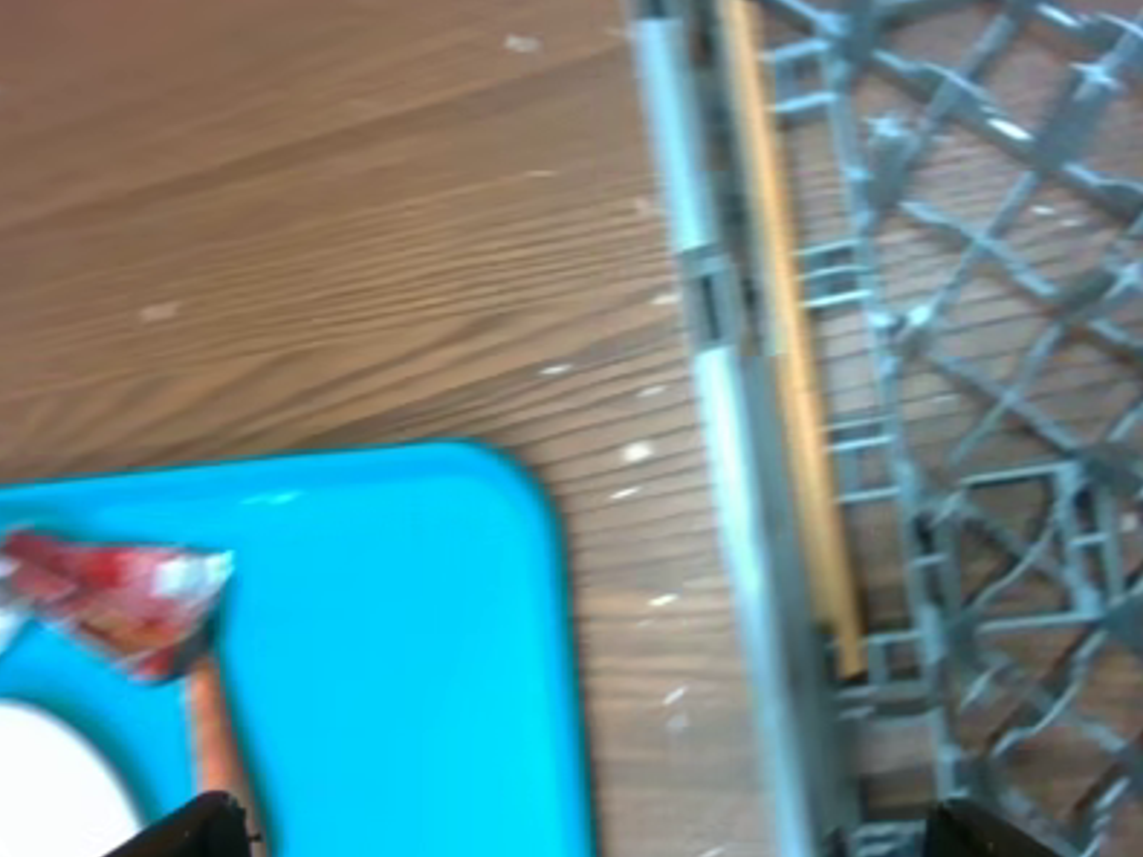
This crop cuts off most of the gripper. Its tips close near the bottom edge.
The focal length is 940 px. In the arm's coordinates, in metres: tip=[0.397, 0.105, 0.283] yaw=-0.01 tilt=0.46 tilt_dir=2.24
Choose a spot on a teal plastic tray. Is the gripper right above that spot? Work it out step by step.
Teal plastic tray: pixel (400, 681)
Going straight down, the gripper lands at: (775, 578)
Error right in the image ~ -0.174 m
Error up in the image ~ -0.070 m
Image right, in the arm's axes = (cos(yaw), sin(yaw)) = (cos(-0.01), sin(-0.01)) = (1.000, -0.010)
Image up, in the arm's axes = (-sin(yaw), cos(yaw)) = (0.010, 1.000)
Move = error right * image right + error up * image up = -0.174 * (1.000, -0.010) + (-0.070) * (0.010, 1.000) = (-0.175, -0.068) m
Target = tip + move = (0.397, 0.105) + (-0.175, -0.068) = (0.222, 0.037) m
Length of the move = sqrt((-0.175)**2 + (-0.068)**2) = 0.188 m
Lined up (within 0.02 m)? 0.188 >= 0.02, so no
